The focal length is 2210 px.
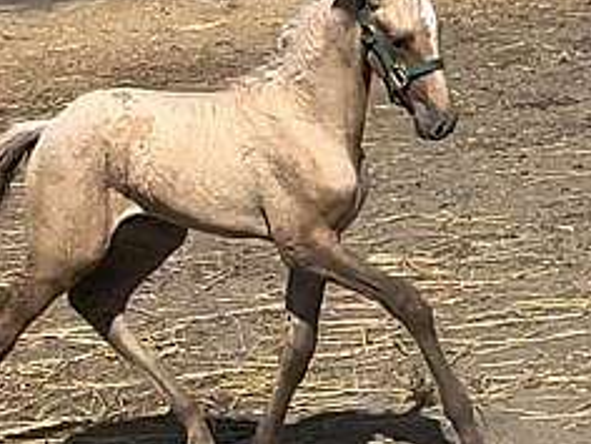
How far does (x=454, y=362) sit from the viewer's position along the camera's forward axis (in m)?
5.52

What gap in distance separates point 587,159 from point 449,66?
6.07 ft

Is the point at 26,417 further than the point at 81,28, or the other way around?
the point at 81,28

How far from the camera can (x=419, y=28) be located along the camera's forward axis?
171 inches

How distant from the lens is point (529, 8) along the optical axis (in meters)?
10.5

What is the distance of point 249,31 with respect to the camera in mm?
10445

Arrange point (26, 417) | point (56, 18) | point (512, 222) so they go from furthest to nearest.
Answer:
point (56, 18), point (512, 222), point (26, 417)

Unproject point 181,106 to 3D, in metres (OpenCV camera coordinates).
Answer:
(-0.24, -0.24, 4.63)

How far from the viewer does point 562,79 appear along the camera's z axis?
8.92 meters

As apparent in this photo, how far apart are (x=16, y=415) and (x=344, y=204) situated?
1347 millimetres

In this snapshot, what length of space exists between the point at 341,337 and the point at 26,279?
1388 mm

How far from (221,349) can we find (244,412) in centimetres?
53

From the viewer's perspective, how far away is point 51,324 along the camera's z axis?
6250 mm

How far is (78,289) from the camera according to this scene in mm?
4889

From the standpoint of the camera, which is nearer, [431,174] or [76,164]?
[76,164]

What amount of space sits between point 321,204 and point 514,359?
1227mm

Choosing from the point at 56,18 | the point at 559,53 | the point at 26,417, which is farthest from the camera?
the point at 56,18

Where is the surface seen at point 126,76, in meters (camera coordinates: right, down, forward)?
(-0.74, -0.63, 9.62)

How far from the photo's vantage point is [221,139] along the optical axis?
454 centimetres

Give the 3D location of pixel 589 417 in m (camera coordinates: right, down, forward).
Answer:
(0.68, 0.45, 5.07)

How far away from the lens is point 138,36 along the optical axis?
10612mm

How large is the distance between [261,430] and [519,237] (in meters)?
2.21

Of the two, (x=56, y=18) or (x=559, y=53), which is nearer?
(x=559, y=53)
